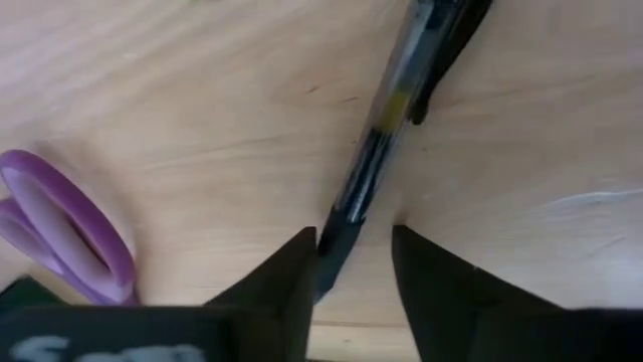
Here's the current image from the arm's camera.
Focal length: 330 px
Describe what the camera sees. A clear and black pen lies on a pale wooden surface, with its lower end near the dark gripper fingers at the bottom of the view. Something with purple loop handles, like a pair of scissors, is partly visible at the left edge.
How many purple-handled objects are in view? There is one purple-handled object in view.
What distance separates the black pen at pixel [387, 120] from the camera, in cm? 7.9
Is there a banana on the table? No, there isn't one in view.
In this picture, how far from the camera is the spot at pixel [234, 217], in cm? 12.0
